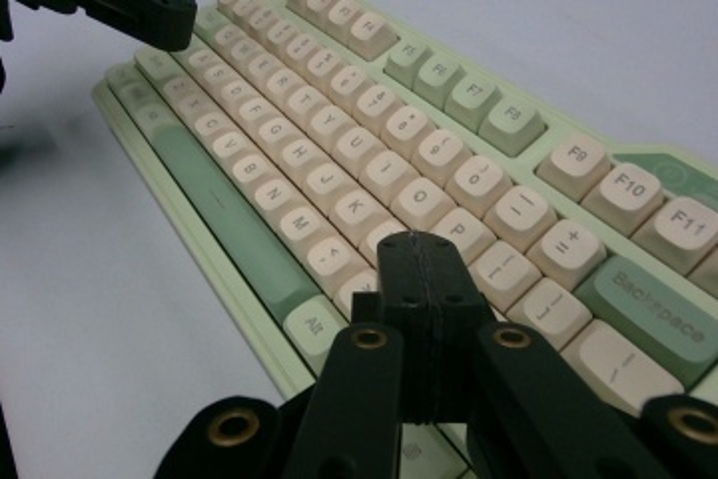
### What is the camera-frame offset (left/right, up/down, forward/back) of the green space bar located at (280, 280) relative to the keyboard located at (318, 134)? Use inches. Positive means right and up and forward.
-0.4, -2.3, -1.2

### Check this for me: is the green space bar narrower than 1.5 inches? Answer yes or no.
yes

